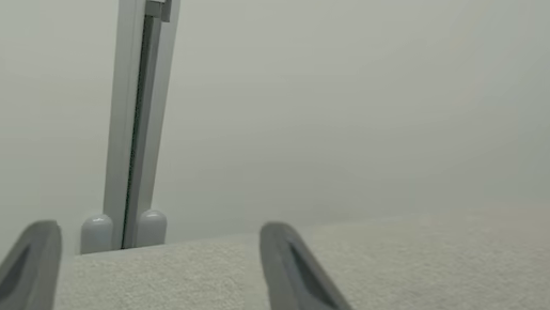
Along the viewing direction, how far away is point (350, 21)? Tell me briefly. Estimated at 68.6 centimetres.
Along the viewing direction, how far away is point (417, 234)? Tell me briefly. Estimated at 40.8 centimetres.
Along the viewing direction, how far away is point (327, 198)? Tell me briefly. Estimated at 78.4 centimetres.
Along the viewing direction, how far away is point (431, 246)? Tell me briefly. Estimated at 39.3 centimetres.
Along the viewing direction, how far away is point (366, 216)? Tell me briefly. Estimated at 84.2 centimetres.
Along the viewing direction, how far away is point (145, 19)? Tell me briefly. Estimated at 56.8 centimetres.
how far is it point (431, 246) to point (458, 130)
Answer in a sentence. My estimate is 51.9 centimetres.
Estimate, in the real 3D scene, the distance from point (327, 198) to point (145, 19). Answer in a sentence. I'd say 36.8 centimetres.
